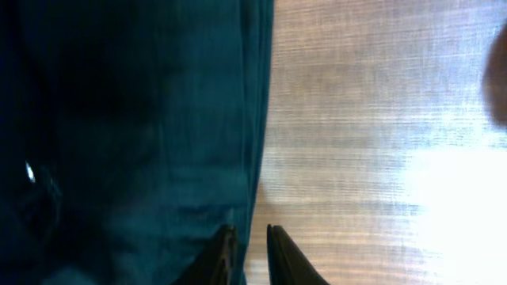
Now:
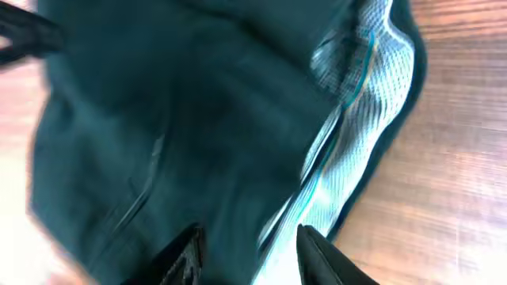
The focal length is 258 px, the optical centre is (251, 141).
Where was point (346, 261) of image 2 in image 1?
on the gripper
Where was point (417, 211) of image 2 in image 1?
[281, 155]
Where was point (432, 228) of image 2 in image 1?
[296, 166]
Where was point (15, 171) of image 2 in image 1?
out of view
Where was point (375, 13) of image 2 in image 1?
out of view
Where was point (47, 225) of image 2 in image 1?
out of view
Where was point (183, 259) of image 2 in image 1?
on the gripper
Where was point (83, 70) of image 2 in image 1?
out of view
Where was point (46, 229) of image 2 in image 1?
out of view
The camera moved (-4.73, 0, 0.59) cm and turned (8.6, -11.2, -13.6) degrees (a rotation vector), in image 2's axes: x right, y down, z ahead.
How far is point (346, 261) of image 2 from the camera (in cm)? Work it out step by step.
Same point in image 1: it moves with the camera, so can't triangulate
Depth ≈ 6.4 cm
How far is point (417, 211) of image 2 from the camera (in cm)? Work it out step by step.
Same point in image 1: (281, 155)
Lens distortion: small
Without the rotation = (281, 155) rotated by (-8.6, 11.2, 13.6) degrees = (326, 209)
Disparity in x = 326 − 417 = -91 px
Pixels from centre = 326 − 251 = 75 px
Depth = (focal length × move right − pixels from centre × move ahead) ÷ disparity = (258 × (-4.73) − 75 × 0.59) ÷ (-91) = (-1220.34 − 44.25) ÷ (-91) = -1264.59 ÷ (-91) = 13.9 cm
